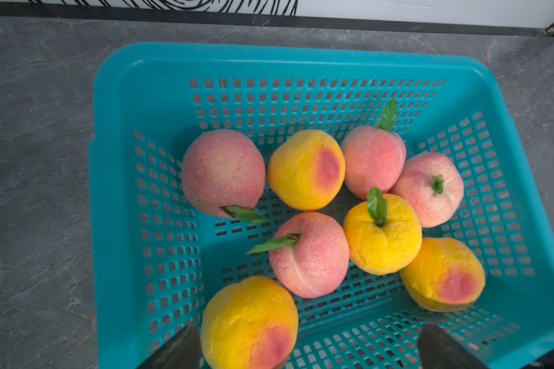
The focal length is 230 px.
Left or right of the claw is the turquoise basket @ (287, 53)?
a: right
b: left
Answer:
b: left
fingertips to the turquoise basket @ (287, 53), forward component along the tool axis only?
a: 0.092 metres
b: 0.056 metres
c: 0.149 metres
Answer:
c: 0.149 metres
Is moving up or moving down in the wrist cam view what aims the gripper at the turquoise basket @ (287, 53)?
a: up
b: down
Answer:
a: up
